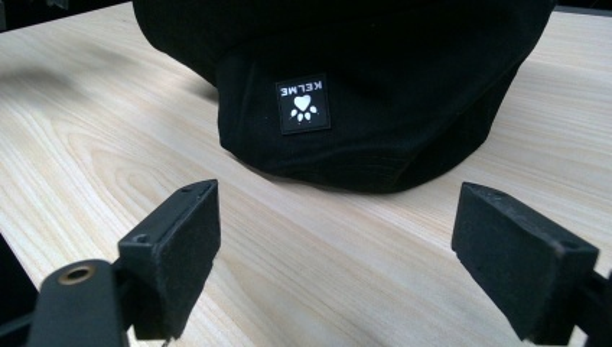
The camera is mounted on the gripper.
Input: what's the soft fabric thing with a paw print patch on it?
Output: it looks like a hat, lying upside down.
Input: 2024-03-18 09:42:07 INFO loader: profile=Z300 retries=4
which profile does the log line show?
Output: the log line shows profile Z300.
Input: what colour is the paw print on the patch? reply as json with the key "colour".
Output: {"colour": "white"}
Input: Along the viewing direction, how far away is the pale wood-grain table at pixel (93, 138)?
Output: 25 cm
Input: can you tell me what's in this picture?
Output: a black kelme hat sits upside down on a pale wood-grain table, with the two dark jaws of a gripper in the foreground.
